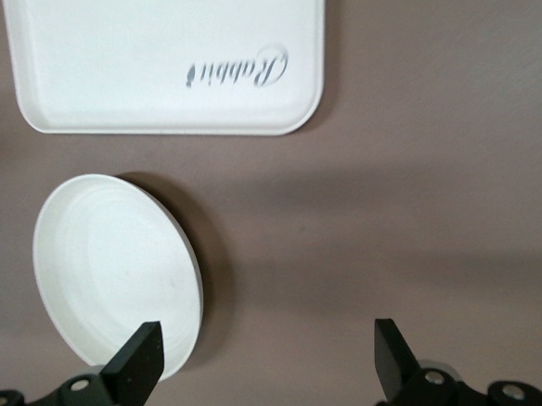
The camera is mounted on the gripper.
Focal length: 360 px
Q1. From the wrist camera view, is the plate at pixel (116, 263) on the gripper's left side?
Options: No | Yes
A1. Yes

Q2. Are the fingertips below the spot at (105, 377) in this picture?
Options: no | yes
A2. no

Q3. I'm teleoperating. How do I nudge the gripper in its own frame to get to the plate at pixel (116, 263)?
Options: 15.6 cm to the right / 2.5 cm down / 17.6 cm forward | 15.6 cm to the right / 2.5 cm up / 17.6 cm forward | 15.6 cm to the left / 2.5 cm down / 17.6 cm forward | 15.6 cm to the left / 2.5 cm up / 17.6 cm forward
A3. 15.6 cm to the left / 2.5 cm down / 17.6 cm forward

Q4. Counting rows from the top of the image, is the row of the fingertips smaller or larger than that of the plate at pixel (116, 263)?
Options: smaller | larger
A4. larger

